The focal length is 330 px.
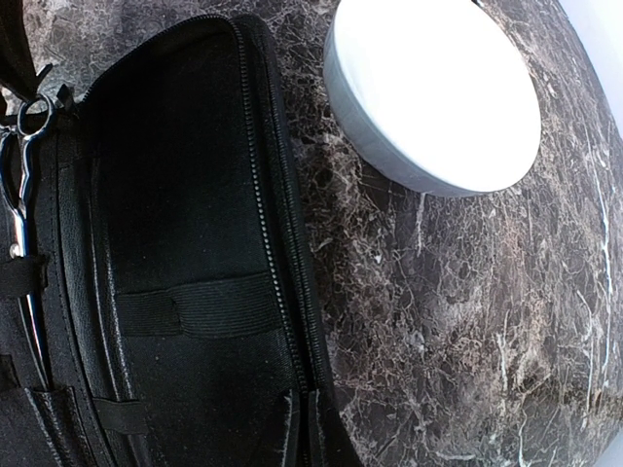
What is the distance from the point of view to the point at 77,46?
0.144m

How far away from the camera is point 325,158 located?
0.574ft

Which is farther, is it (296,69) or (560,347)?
(560,347)

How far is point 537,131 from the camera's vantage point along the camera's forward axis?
13.5 cm

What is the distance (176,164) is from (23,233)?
89mm

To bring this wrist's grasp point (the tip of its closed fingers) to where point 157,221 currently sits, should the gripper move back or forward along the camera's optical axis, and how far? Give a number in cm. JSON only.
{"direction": "forward", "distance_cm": 2.7}

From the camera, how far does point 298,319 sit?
9.4cm

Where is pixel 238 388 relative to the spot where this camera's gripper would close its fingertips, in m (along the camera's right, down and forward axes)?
(-0.022, 0.002, 0.012)

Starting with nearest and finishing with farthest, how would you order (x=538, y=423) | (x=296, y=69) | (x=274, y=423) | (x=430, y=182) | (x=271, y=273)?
1. (x=274, y=423)
2. (x=271, y=273)
3. (x=430, y=182)
4. (x=296, y=69)
5. (x=538, y=423)

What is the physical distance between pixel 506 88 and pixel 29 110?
0.829ft

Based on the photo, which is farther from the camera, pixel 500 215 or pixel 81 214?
pixel 500 215

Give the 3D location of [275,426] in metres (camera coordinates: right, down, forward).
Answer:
(-0.006, 0.047, 0.071)

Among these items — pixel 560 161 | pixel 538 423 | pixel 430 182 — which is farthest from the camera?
pixel 560 161

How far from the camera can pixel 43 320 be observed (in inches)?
4.89

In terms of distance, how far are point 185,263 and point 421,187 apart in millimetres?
100

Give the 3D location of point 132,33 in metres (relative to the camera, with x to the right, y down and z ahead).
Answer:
(-0.099, -0.117, 0.153)

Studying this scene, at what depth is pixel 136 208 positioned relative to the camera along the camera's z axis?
125 mm

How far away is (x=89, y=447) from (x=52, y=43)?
22.9 centimetres

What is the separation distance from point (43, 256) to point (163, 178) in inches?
3.02

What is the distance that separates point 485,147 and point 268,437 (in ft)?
0.432

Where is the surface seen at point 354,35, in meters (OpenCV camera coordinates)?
(0.020, -0.077, 0.113)

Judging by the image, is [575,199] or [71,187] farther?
[575,199]

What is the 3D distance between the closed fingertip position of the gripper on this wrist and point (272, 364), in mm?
16

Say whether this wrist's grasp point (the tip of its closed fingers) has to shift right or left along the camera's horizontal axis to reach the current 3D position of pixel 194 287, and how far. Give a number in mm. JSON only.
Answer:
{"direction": "left", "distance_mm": 38}

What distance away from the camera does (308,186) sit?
0.171 metres

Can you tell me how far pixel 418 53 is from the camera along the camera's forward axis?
0.120 meters

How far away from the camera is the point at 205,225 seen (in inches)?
4.40
